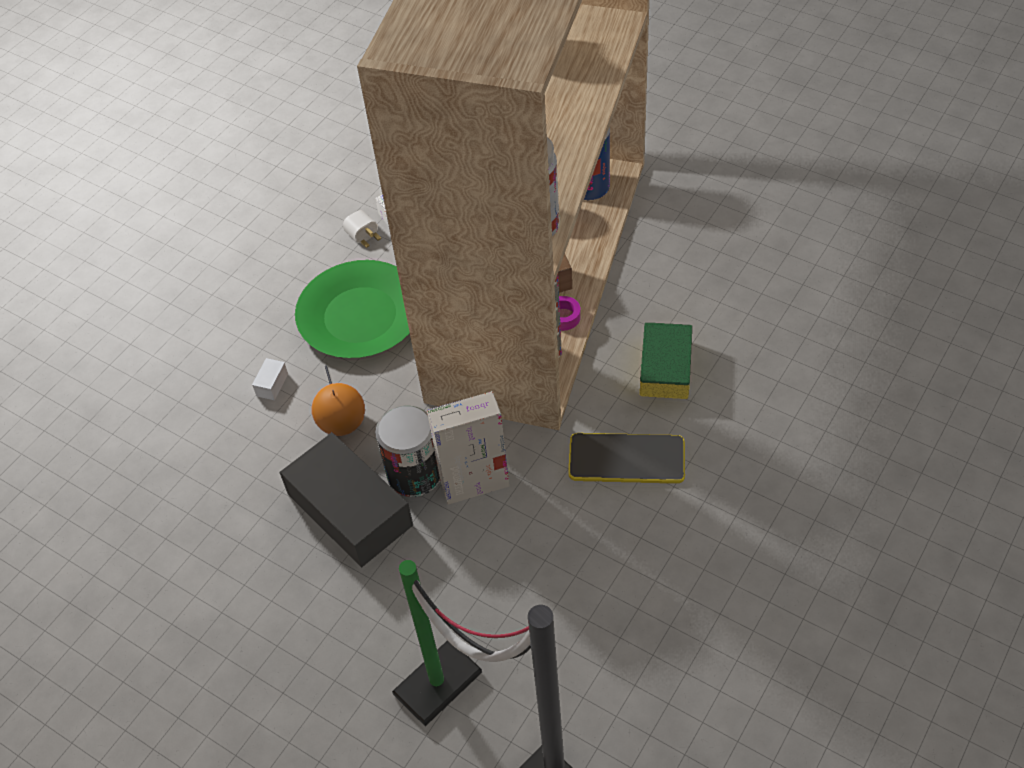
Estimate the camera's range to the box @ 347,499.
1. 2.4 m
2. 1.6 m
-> 2
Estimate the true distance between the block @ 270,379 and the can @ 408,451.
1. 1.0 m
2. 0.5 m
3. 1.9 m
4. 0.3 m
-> 4
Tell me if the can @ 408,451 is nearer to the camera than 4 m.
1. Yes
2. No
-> 1
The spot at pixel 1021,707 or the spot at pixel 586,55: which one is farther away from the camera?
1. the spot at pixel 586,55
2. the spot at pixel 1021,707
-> 1
